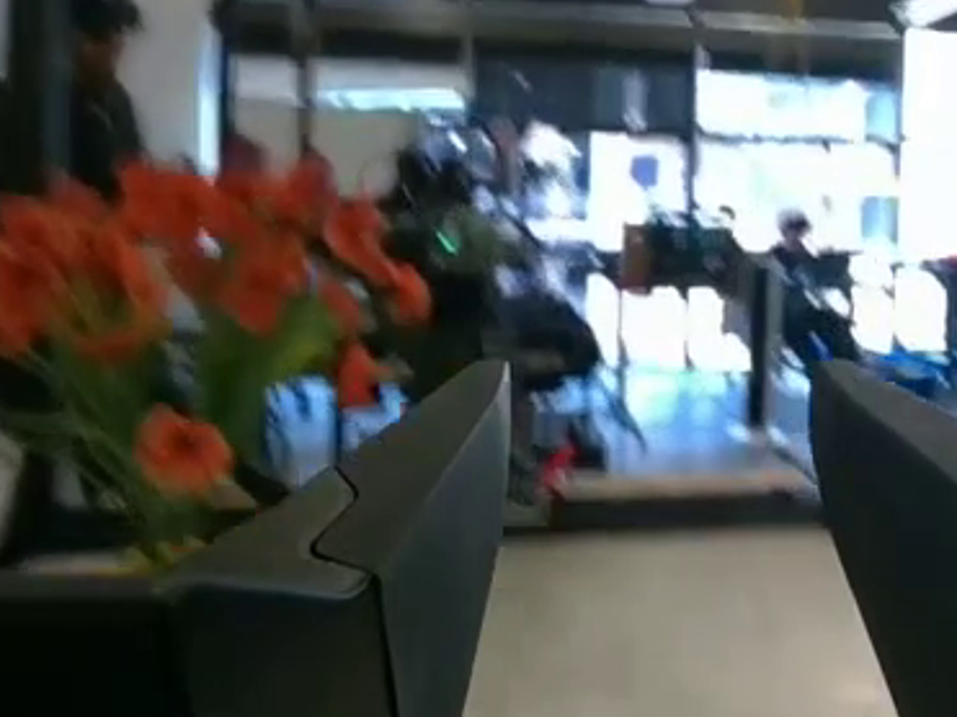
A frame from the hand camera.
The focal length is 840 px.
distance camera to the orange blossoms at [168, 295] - 41.1 centimeters.
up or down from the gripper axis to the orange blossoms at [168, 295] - Down.
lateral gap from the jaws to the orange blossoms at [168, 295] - 22.5 centimeters left.
